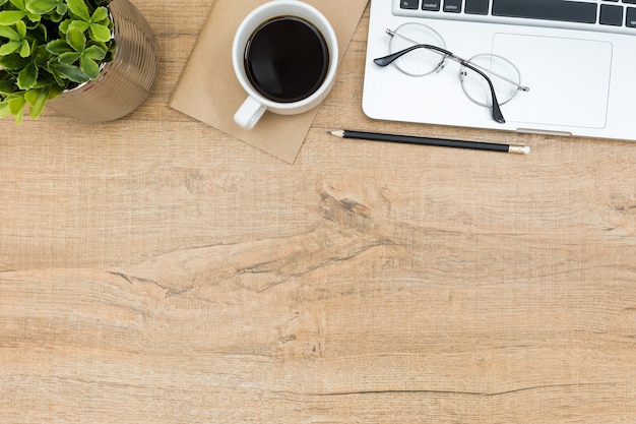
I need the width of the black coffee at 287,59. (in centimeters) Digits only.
7.6

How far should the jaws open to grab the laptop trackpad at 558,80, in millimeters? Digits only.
113

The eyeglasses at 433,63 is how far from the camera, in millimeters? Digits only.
767

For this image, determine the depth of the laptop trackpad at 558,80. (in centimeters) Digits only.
76.9

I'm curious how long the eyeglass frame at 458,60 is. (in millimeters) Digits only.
137

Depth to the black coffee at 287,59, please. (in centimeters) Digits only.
75.3

